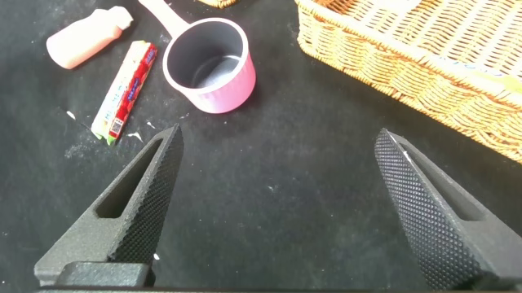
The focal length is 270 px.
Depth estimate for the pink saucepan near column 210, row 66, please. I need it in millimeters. 316 mm.
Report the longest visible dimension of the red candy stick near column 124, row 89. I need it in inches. 5.2 in.
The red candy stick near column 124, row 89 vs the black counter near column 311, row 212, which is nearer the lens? The black counter.
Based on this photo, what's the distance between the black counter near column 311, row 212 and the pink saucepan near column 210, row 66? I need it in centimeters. 20.4 cm.
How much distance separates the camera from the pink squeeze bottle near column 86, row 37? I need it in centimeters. 34.9 cm.
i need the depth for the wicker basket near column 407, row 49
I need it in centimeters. 19.8 cm.
